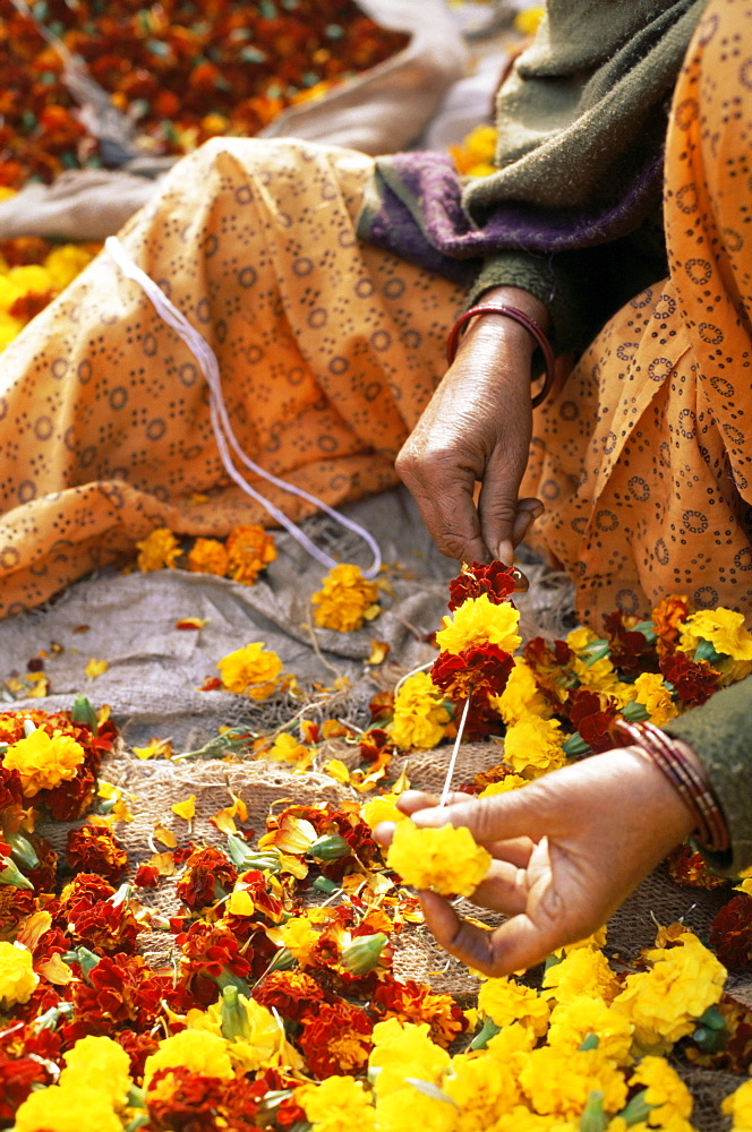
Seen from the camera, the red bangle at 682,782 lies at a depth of 70.8 cm.
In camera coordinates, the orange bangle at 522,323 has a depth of 93.2 cm.
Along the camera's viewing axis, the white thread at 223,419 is 106.4 cm out.
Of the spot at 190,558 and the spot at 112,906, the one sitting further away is the spot at 190,558.
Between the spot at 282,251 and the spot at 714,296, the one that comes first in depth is the spot at 714,296.
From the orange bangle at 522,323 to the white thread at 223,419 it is 22.9 cm.
